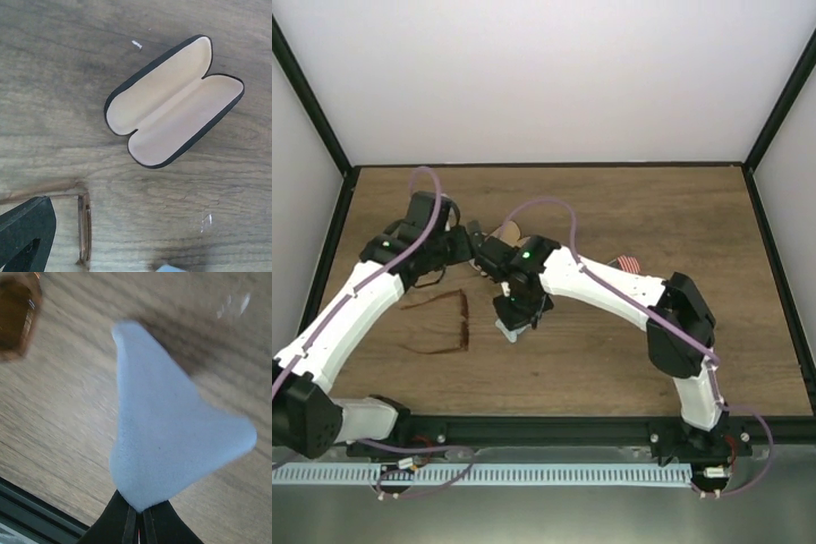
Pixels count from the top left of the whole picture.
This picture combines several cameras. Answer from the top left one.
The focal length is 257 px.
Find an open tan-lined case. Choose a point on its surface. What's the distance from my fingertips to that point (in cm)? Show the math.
Where the fingertips would meet: at (171, 210), depth ≈ 9.5 cm
Open tan-lined case: at (173, 101), depth ≈ 31.8 cm
Ahead = object depth - fingertip depth = 31.8 - 9.5 = 22.3 cm
Right of the fingertips ≈ 0.4 cm
Down from the fingertips ≈ -5.5 cm
Total distance = √(ahead² + right² + down²) = √(22.3² + 0.4² + (-5.5)²) = 23.0 cm
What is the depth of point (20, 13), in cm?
28.5
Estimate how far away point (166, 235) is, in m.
0.29
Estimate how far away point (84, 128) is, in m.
0.28
